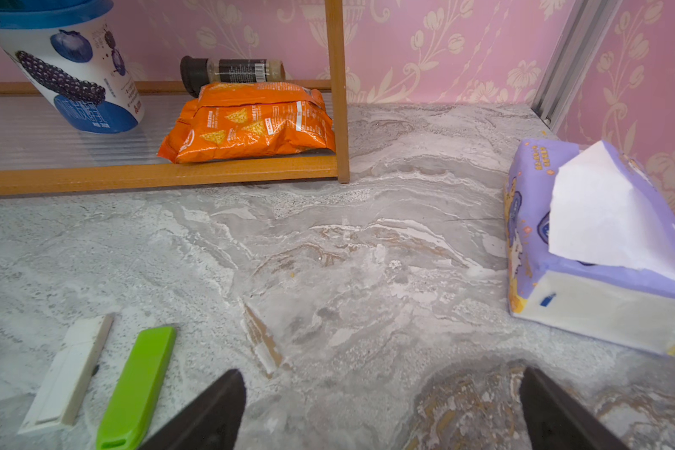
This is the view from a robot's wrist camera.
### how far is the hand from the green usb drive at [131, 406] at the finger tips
About 14.1 cm from the green usb drive at [131, 406].

